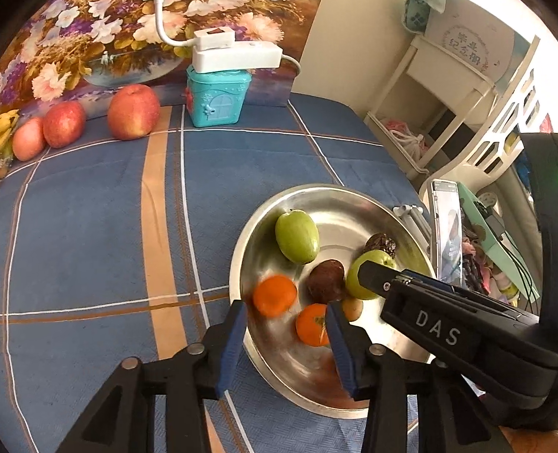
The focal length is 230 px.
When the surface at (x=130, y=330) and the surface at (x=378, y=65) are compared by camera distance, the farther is the surface at (x=378, y=65).
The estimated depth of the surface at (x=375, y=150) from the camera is 411 mm.
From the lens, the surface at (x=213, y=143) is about 278 mm away.
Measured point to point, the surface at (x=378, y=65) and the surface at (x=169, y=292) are 599 mm apart.
